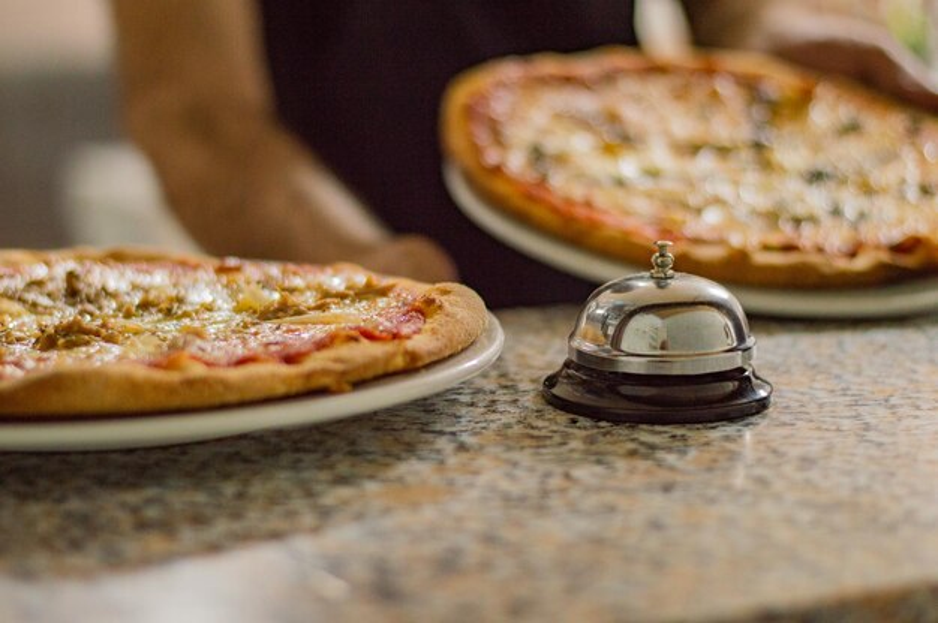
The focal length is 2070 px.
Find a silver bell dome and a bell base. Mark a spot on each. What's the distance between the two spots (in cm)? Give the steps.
Silver bell dome: at (663, 324), depth ≈ 76.9 cm
Bell base: at (658, 396), depth ≈ 77.4 cm
Gap across the image ≈ 2.7 cm
Depth gap = 77.4 - 76.9 = 0.5 cm
Distance = √(gap across the image² + depth gap²) = √(2.7² + 0.5²) = 2.7 cm
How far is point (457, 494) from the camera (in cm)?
69.9
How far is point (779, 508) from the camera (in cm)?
68.3
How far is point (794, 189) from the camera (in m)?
1.157
